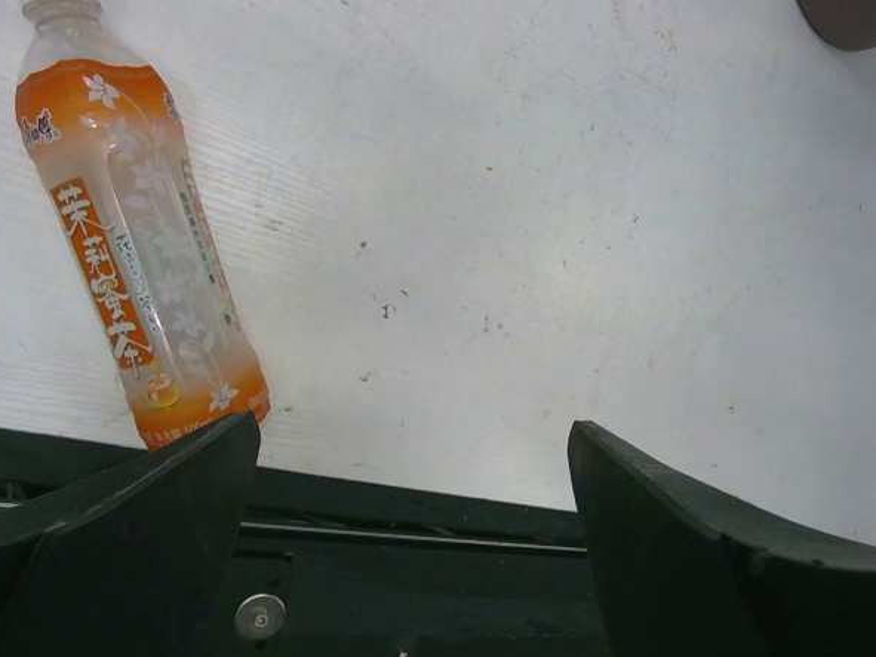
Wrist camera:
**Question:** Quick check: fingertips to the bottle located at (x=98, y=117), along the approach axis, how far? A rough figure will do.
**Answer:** 5 in.

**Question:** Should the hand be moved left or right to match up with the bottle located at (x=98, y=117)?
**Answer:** Left.

